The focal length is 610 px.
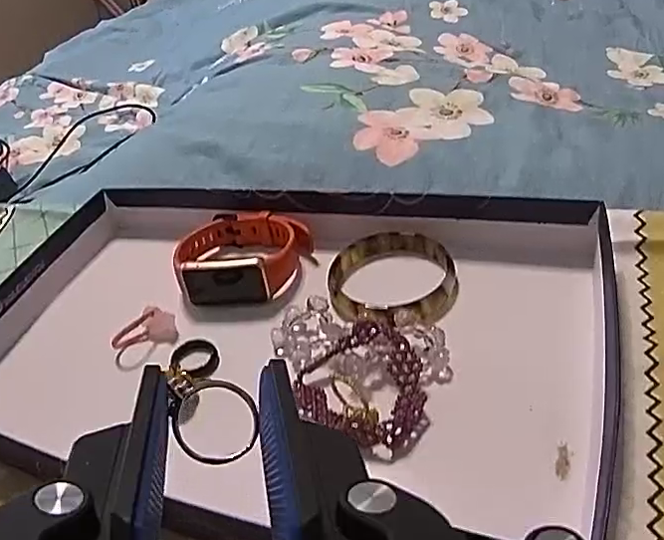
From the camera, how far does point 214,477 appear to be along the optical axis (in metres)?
0.223

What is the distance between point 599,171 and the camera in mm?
470

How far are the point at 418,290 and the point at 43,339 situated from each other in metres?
0.198

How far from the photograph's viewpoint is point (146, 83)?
0.985m

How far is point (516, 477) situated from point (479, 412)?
33 mm

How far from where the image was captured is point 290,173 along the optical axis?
54.0cm

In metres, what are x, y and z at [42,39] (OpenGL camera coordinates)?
(-1.292, 1.059, -2.423)

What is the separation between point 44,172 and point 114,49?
0.527 metres

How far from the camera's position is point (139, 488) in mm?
81

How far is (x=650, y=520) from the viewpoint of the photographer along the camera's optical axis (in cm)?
17.8

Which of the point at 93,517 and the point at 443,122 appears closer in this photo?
the point at 93,517

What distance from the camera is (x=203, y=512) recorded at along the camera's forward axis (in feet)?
0.588

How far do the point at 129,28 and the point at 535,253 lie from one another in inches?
46.99

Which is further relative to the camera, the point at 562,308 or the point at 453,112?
the point at 453,112

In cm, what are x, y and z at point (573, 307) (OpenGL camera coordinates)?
(11.2, -1.8, -26.5)

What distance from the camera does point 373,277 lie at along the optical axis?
0.997ft

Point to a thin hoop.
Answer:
[219,457]

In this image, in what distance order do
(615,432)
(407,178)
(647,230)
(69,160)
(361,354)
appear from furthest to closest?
(69,160) → (407,178) → (647,230) → (361,354) → (615,432)
